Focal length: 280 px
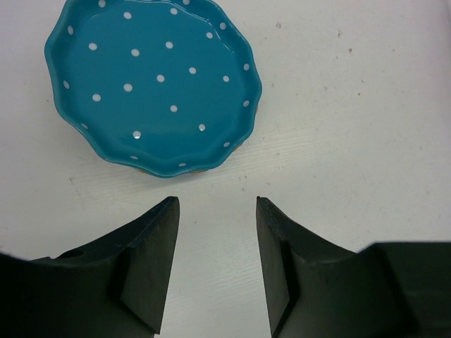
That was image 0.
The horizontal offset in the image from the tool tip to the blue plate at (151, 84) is 6.6 cm to the left.
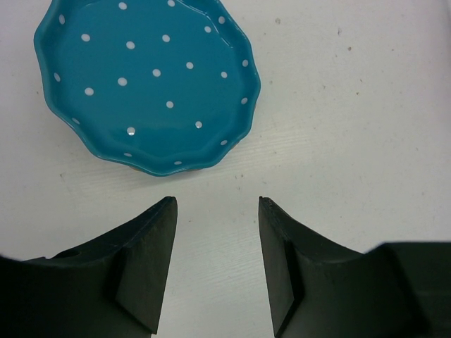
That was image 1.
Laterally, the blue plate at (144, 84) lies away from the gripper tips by 6.9 cm to the left.
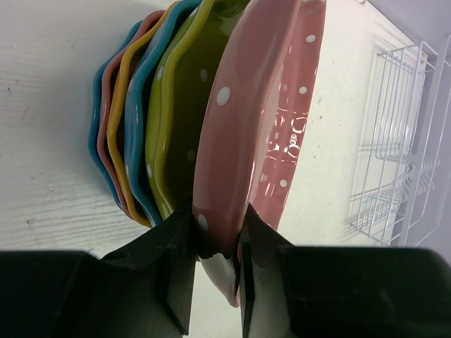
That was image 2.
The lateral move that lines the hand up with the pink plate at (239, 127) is 1.0 cm to the right.
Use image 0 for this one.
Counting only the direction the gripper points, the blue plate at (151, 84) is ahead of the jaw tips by 14.7 cm.
